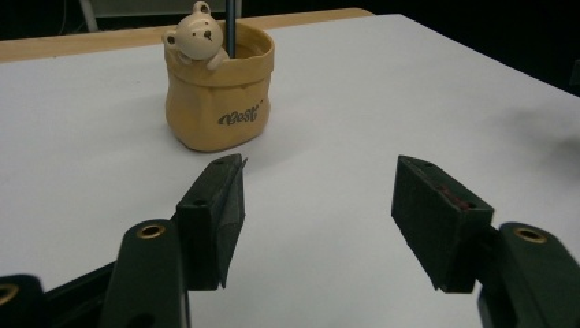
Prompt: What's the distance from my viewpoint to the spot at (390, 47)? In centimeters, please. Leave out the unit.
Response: 47.9

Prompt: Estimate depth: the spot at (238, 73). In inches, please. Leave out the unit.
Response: 8.0

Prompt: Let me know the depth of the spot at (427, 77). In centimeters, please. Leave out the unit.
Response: 42.1

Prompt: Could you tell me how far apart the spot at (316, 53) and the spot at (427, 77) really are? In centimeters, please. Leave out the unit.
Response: 16.2

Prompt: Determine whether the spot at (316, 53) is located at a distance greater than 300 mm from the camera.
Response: yes

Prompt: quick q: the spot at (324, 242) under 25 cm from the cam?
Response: yes

